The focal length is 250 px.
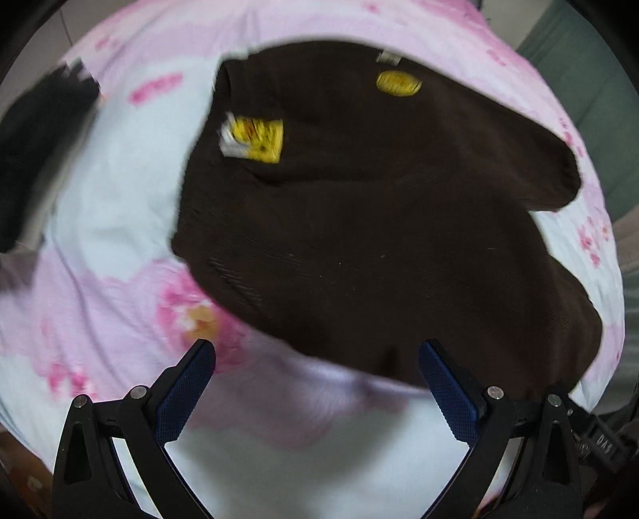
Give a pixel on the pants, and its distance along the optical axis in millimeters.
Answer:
(360, 224), 155 millimeters

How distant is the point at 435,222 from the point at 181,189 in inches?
7.25

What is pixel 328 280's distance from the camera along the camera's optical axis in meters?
0.153

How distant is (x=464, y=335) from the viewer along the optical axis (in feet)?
0.490

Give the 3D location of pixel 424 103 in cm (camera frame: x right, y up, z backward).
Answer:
(9.7, 15.3, -16.7)

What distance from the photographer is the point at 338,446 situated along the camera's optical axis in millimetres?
141

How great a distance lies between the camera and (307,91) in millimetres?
158

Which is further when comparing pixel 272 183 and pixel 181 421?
pixel 272 183

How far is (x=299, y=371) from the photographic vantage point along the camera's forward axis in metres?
0.147

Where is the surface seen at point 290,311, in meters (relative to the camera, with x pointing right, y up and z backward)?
(-0.017, -0.024, -0.149)

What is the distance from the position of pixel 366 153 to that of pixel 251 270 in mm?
115

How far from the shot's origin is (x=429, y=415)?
149 millimetres

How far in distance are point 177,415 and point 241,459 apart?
3.85 inches

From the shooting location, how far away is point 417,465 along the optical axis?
0.457 feet

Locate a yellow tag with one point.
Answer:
(260, 138)

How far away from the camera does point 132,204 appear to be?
14.5 centimetres

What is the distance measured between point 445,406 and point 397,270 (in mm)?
92

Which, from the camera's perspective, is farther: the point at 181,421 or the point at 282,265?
the point at 282,265

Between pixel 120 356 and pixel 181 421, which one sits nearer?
pixel 181 421
